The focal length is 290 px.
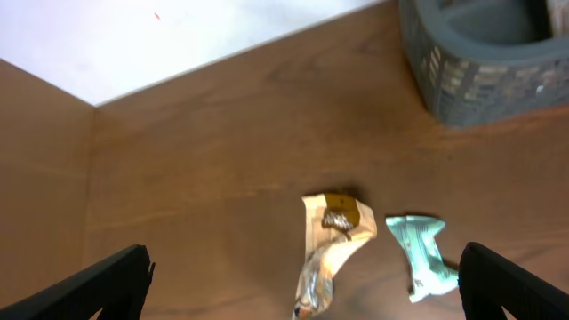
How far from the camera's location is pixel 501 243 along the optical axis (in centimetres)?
42.8

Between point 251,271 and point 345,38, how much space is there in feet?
1.674

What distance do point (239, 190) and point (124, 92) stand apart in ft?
1.523

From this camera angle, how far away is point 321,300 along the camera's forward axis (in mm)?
430

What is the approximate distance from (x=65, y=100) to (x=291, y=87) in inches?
22.95

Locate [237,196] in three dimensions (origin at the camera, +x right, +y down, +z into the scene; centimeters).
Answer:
(-9.9, 7.3, 58.6)

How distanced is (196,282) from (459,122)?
21.69 inches

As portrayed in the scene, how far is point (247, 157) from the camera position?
0.605 m

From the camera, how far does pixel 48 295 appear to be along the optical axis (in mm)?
62

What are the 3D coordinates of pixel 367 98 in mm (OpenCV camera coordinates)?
(158, -120, 561)

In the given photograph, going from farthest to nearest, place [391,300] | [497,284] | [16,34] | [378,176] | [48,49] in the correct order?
[48,49]
[16,34]
[378,176]
[391,300]
[497,284]

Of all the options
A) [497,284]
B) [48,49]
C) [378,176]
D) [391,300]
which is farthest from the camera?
[48,49]

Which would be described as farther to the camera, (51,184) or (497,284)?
(51,184)

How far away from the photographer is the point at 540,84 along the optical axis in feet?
1.138

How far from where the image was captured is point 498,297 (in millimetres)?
74

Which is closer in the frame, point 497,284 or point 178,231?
point 497,284

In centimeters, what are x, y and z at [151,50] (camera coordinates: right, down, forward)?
(-30.7, -25.0, 65.3)

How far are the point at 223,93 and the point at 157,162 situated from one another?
223 mm

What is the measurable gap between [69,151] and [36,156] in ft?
0.260

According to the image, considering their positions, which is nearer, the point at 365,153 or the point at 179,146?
the point at 365,153

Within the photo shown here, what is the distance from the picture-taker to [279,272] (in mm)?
516

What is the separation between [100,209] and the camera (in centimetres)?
68.9

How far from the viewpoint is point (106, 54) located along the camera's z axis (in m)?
0.646
